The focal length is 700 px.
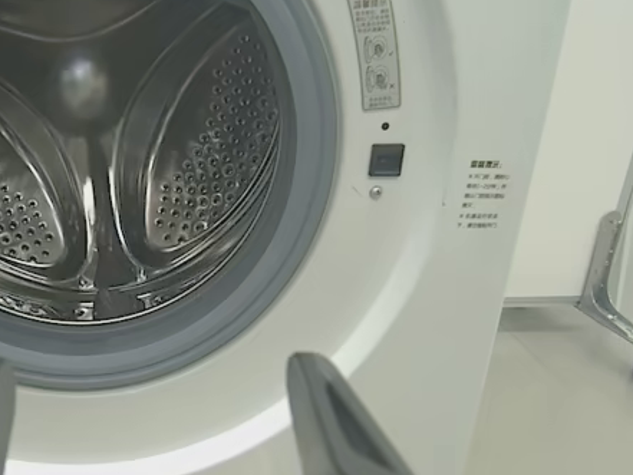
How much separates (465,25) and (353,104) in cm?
7.8

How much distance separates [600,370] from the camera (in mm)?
1271

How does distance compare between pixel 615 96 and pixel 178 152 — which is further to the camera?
pixel 615 96

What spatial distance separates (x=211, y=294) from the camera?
0.50 meters

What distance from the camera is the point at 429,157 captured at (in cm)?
50.4

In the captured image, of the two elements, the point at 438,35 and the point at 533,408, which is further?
the point at 533,408

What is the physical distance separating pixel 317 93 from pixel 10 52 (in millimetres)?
195

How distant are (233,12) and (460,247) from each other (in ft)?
0.72

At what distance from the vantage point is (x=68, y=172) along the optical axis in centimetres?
46.2

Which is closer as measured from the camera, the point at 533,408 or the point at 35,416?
the point at 35,416

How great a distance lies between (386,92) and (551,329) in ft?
3.36

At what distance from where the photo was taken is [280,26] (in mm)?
444

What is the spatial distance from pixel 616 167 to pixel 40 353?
107.0 cm

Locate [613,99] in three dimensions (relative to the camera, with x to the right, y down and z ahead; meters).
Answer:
(0.442, -0.206, 1.241)

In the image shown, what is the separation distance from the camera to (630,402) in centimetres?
118.2

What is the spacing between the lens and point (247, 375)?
20.76 inches

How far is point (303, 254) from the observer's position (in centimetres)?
51.2

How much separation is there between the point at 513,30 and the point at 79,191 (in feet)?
0.95

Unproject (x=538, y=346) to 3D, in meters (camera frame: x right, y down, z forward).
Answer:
(0.371, 0.193, 1.329)

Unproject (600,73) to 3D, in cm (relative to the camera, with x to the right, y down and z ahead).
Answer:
(41.5, -24.2, 121.7)

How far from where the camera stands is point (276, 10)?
439 mm
